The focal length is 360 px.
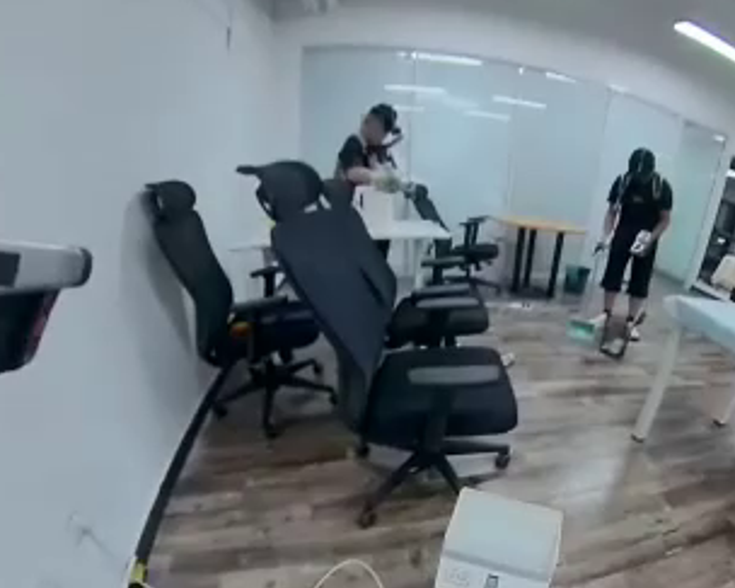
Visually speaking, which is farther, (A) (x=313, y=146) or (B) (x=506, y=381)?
(A) (x=313, y=146)

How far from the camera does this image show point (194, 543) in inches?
45.68

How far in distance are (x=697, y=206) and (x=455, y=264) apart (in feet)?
14.085

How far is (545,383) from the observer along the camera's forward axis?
6.306ft

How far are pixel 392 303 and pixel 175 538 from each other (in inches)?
53.61

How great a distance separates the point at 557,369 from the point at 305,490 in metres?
1.666

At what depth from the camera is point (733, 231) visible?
4.393m

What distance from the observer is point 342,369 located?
1.163 meters

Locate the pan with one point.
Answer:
[496, 548]

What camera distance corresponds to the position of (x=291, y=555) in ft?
3.496

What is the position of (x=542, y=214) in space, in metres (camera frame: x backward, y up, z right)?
(-3.947, 0.998, 1.865)

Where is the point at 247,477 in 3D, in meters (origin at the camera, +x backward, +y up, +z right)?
(-1.459, -0.715, -0.543)

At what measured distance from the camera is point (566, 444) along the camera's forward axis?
1399mm

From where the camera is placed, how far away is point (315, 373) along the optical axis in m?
2.233

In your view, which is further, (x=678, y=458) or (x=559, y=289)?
(x=559, y=289)

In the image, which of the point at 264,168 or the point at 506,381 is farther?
the point at 506,381

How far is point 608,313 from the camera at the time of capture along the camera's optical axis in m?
2.595

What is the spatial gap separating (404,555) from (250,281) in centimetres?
237.2
